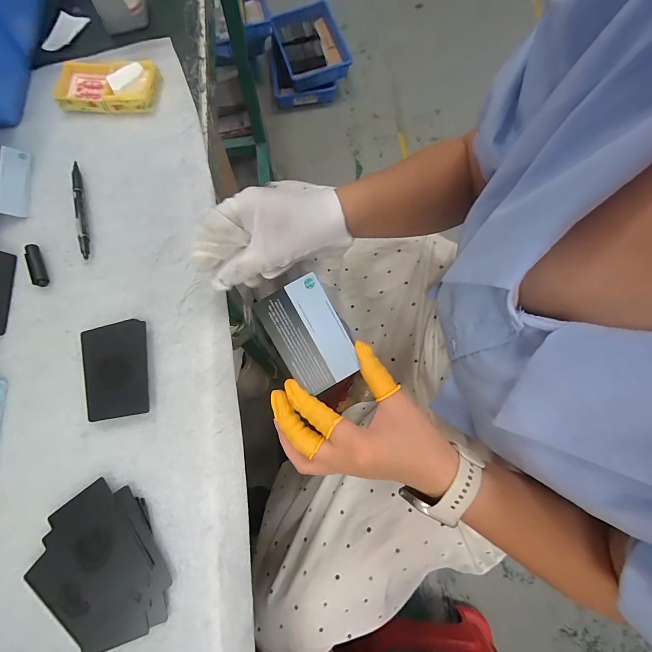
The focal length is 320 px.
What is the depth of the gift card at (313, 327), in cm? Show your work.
Edge pixels: (282, 287), (337, 385)
Physical size across the line of sight ~ 8.8 cm
Size in pixels = sqrt((337 - 282)**2 + (385 - 287)**2) = 112 px
Distance from the camera = focal length * physical size / size in pixels = 320 * 8.8 / 112 = 25.1 cm
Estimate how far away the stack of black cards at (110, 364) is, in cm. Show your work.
Edge pixels: (116, 322), (116, 418)
Physical size across the line of sight ~ 8.8 cm
Size in pixels = 418 - 322 = 96 px
Distance from the camera = focal length * physical size / size in pixels = 320 * 8.8 / 96 = 29.3 cm
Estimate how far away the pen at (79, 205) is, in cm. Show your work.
Edge pixels: (74, 161), (87, 260)
Physical size across the line of sight ~ 10.4 cm
Size in pixels = sqrt((87 - 74)**2 + (260 - 161)**2) = 100 px
Distance from the camera = focal length * physical size / size in pixels = 320 * 10.4 / 100 = 33.3 cm
